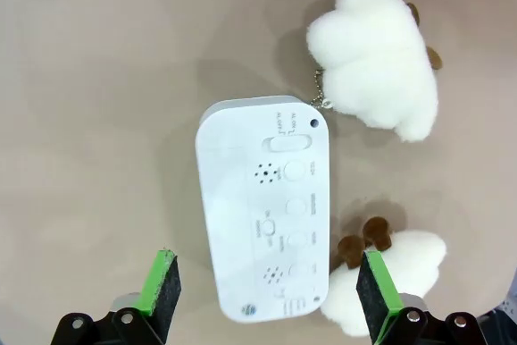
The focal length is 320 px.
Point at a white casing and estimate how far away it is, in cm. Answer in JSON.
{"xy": [262, 154], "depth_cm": 16.3}
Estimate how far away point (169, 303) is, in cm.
11.8
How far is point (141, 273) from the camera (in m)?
0.228
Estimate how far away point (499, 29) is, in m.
0.199
